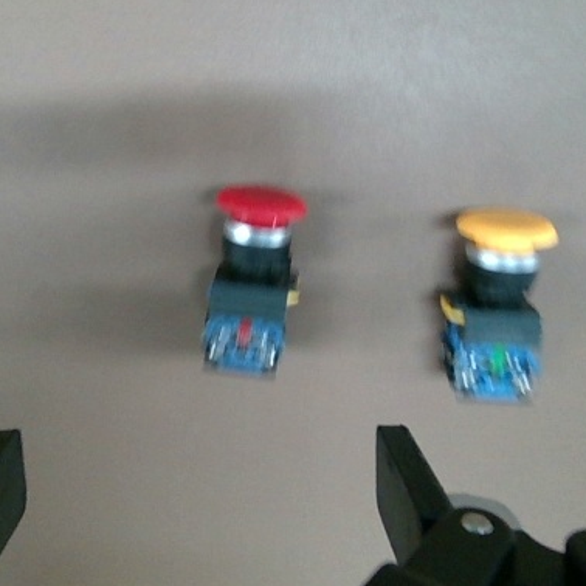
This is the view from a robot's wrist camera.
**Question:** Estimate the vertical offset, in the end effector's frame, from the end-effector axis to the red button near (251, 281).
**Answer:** up by 23 mm

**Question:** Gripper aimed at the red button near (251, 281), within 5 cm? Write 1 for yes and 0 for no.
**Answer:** 1

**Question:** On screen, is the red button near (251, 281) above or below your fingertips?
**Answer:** above

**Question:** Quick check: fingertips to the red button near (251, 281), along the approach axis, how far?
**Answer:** approx. 93 mm

